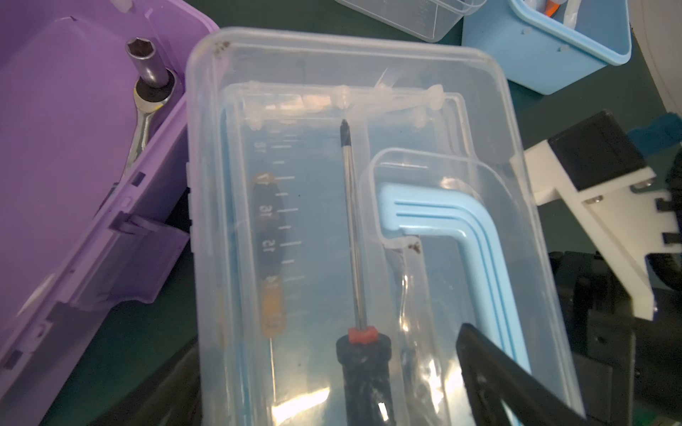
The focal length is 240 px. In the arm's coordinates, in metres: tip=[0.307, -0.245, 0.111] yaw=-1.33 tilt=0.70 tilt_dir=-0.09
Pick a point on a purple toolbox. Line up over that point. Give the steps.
Purple toolbox: pixel (84, 256)
Going straight down, the gripper lands at: (305, 300)
Offset right in the picture ≈ -0.110 m
Offset up in the picture ≈ 0.032 m
Picture right, in the arm's axes = (cos(yaw), sin(yaw)) = (cos(-1.33), sin(-1.33)) = (0.238, -0.971)
Picture up, in the arm's axes = (-sin(yaw), cos(yaw)) = (0.971, 0.238)
Move = offset right × picture right + offset up × picture up = -0.110 × (0.238, -0.971) + 0.032 × (0.971, 0.238) = (0.005, 0.114) m
New position = tip + move = (0.307, -0.245) + (0.005, 0.114) = (0.312, -0.131) m
Length of the move = √(0.005² + 0.114²) = 0.114 m
Lined up before moving (within 0.02 m)? 0.114 ≥ 0.02, so no
